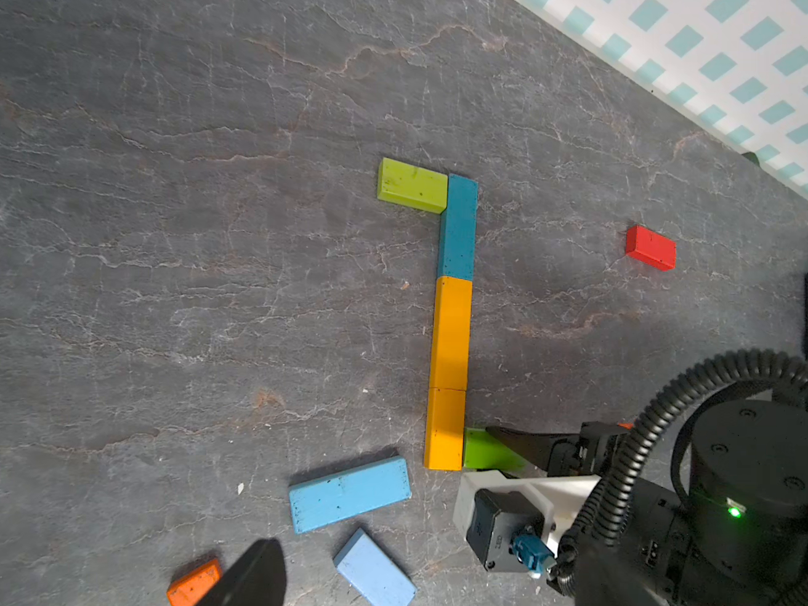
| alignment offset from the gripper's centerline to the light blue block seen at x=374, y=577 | 3.7cm to the left / 19.4cm down |
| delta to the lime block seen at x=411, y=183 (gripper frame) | 1.3cm to the left / 3.4cm up / 30.6cm forward |
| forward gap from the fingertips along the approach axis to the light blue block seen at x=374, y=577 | 12.7cm |
